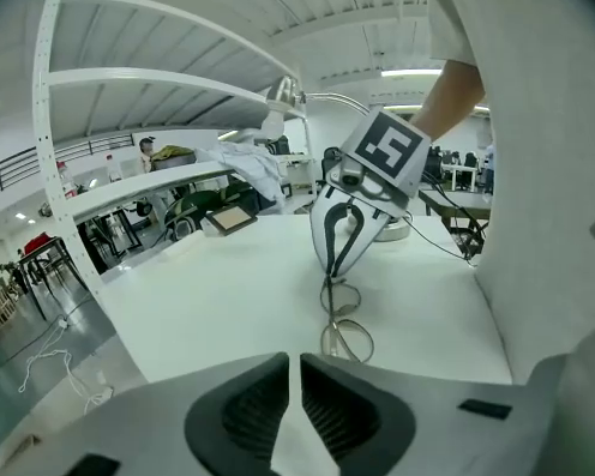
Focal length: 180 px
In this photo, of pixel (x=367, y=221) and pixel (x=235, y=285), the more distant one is pixel (x=235, y=285).
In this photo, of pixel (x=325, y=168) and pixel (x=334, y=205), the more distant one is pixel (x=325, y=168).
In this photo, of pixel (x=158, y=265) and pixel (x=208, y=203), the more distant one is pixel (x=208, y=203).
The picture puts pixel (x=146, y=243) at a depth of 260 centimeters.
